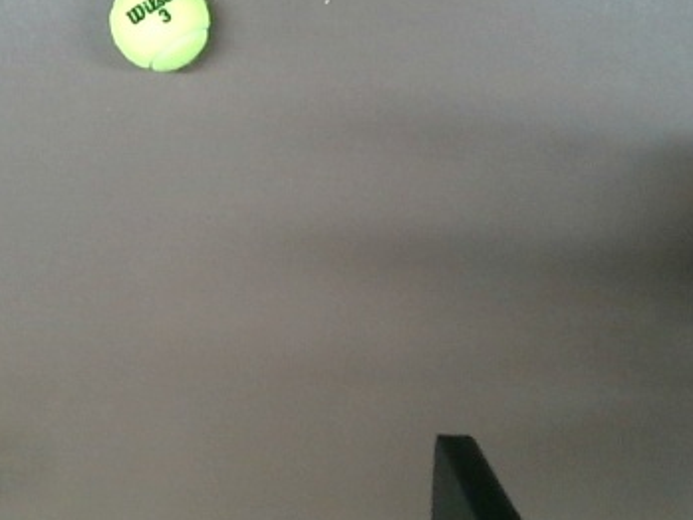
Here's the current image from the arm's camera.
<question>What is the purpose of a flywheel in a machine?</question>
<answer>A flywheel stores rotational energy and helps to keep the machine's speed steady.</answer>
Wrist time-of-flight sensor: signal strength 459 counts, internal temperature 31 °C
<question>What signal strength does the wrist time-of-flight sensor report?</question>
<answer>459 counts</answer>
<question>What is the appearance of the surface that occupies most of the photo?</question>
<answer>It is a plain, smooth-looking grey surface with some soft shadows.</answer>
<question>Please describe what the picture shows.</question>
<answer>The picture shows a yellow-green Wilson tennis ball near the upper left of a plain grey surface, with a dark, tapered object protruding from the bottom edge.</answer>
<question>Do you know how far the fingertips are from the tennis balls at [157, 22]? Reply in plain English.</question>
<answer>Distance from the fingertips to the tennis balls at [157, 22]: 15.5 inches.</answer>
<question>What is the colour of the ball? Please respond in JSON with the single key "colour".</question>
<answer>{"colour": "yellow-green"}</answer>
